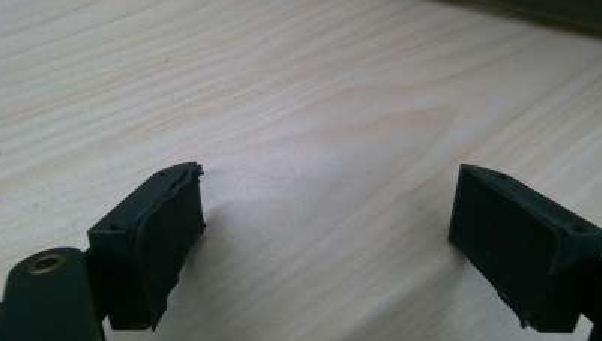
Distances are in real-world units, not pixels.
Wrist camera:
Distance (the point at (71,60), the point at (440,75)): 15.5 cm.
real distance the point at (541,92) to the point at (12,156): 20.0 cm.
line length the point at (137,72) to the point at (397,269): 12.4 cm.
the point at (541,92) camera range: 12.9 cm.
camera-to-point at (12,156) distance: 11.4 cm.
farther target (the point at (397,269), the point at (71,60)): The point at (71,60).
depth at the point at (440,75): 13.3 cm.
